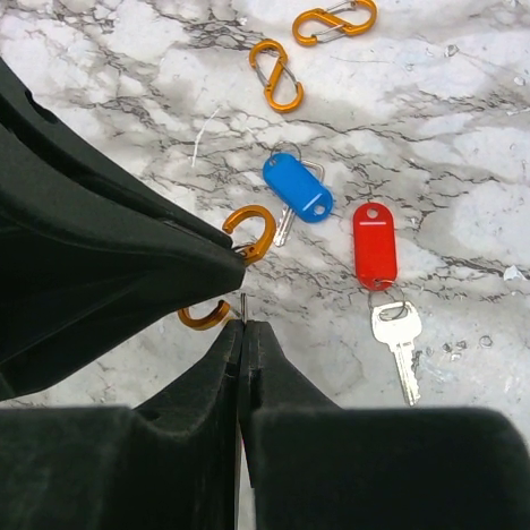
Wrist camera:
If a tracker's offset is estimated x minus true x (rightward positive), and it put the estimate on the orange clip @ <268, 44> when the truth was the red tag @ <374, 229>, is the offset negative or positive?
(a) negative (b) positive
(a)

Looking at a see-through print of this image from the printed side, is the red tag @ <374, 229> to the left or right of the orange clip?
(a) left (b) right
(b)

